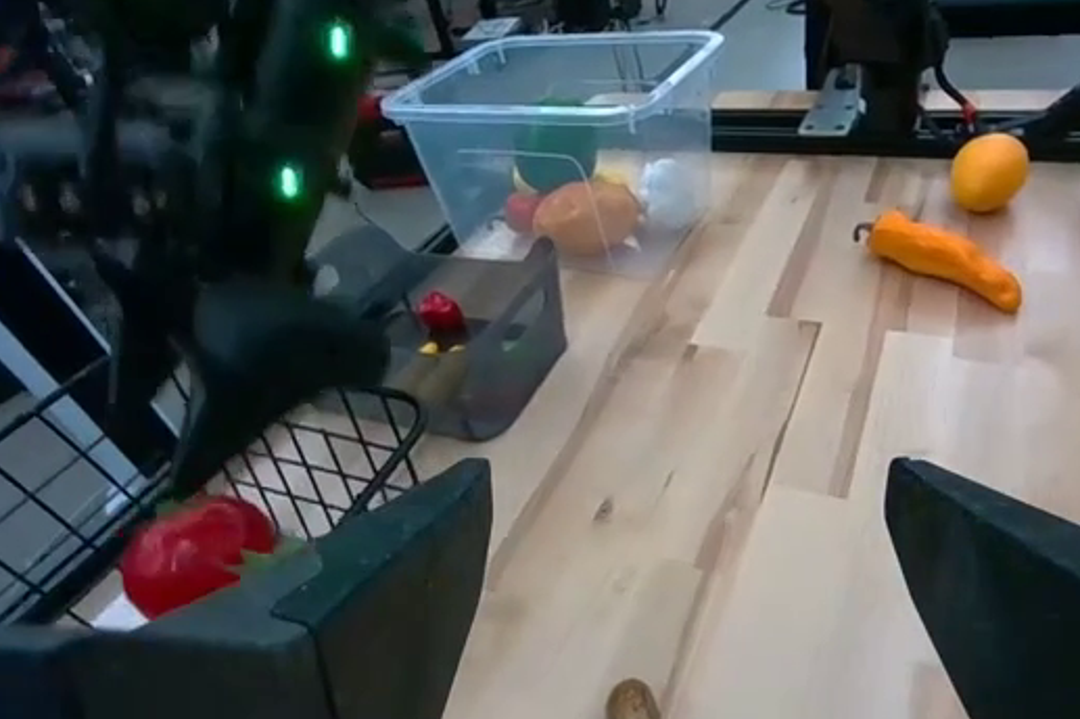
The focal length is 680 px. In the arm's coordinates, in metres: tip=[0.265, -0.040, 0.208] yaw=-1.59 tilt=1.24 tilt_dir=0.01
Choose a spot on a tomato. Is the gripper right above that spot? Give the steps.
Tomato: at (186, 550)
Spot straight below the gripper: below the picture
Gap right in the picture ~ -0.246 m
Gap up in the picture ~ 0.125 m
Picture right, in the arm's axes = (cos(yaw), sin(yaw)) = (cos(-1.59), sin(-1.59)) = (-0.019, -1.000)
Picture up, in the arm's axes = (-sin(yaw), cos(yaw)) = (1.000, -0.019)
Move = gap right * picture right + gap up * picture up = -0.246 * (-0.019, -1.000) + 0.125 * (1.000, -0.019) = (0.130, 0.244) m
Goal = tip + move = (0.265, -0.040) + (0.130, 0.244) = (0.395, 0.204) m
Distance to move = sqrt(0.130**2 + 0.244**2) = 0.276 m
Lined up (within 0.02 m)? 0.276 >= 0.02, so no
